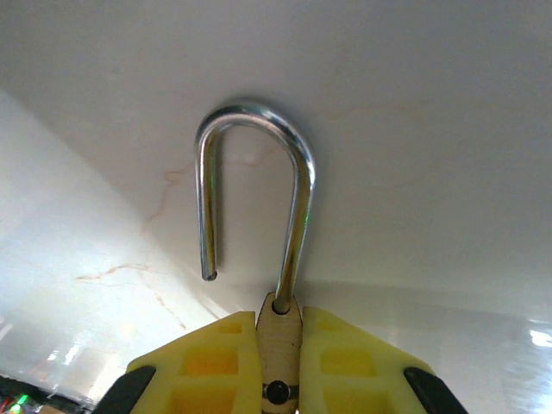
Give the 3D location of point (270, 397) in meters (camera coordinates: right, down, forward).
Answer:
(-0.001, 0.042, 0.075)

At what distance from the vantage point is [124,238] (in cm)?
9.8

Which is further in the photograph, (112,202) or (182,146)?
(112,202)

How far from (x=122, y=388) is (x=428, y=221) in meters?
0.061

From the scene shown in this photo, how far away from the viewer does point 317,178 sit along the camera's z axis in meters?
0.063

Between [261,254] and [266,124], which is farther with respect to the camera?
[261,254]

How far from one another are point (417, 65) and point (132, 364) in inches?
2.83

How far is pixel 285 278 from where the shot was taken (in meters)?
0.079

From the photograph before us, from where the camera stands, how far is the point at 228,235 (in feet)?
0.266

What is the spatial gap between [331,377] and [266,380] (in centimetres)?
2.1

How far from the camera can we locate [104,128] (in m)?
0.071

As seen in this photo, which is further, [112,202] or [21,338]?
[21,338]

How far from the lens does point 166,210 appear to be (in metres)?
0.083

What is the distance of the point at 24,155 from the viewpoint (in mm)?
86

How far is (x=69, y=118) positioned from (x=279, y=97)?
0.048 metres

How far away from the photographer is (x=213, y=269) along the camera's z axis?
9.0 centimetres

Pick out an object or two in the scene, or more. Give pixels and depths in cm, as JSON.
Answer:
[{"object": "small brass padlock", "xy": [280, 341], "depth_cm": 8.1}]

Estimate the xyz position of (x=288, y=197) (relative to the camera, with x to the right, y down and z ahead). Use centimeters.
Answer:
(0.3, -0.2, 6.7)
